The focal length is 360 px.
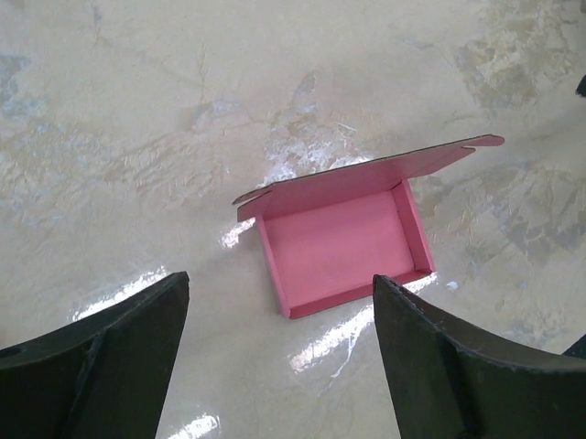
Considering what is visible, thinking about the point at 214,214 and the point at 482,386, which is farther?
the point at 214,214

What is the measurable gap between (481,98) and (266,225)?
0.815 ft

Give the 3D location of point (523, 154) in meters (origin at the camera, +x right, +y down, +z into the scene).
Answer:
(0.221, -0.068, 0.349)

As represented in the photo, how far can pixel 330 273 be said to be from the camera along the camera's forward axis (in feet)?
0.980

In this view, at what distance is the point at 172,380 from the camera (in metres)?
0.266

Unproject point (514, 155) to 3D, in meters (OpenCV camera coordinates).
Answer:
(0.211, -0.066, 0.347)

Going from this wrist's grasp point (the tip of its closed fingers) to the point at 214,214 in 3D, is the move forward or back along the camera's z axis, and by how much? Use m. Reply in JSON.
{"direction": "forward", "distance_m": 0.143}

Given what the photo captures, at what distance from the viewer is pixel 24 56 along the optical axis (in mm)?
286

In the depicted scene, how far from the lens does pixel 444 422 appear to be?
0.077m

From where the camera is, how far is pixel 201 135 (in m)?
0.300

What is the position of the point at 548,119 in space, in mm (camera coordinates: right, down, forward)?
(255, -105, 360)

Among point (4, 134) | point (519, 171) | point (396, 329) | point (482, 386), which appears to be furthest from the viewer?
point (519, 171)

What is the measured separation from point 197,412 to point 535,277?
31.7 cm

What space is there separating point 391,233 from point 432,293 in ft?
0.207

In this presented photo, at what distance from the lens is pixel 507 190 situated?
33.9cm

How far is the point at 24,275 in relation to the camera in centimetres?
26.1

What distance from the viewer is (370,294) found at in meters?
0.297

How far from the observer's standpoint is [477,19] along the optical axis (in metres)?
0.365

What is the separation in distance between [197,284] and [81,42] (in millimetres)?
225

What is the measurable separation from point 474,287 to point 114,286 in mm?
302

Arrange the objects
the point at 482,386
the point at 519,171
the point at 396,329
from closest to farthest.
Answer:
the point at 482,386
the point at 396,329
the point at 519,171

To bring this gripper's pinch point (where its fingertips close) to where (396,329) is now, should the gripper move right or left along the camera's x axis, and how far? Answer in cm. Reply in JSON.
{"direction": "right", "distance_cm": 3.9}

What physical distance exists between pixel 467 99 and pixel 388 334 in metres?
0.308

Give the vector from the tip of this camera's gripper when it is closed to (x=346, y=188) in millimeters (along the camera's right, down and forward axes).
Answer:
(43, -49, 114)

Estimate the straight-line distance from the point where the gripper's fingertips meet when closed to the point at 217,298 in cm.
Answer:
14.9

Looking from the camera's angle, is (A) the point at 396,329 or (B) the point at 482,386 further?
(A) the point at 396,329
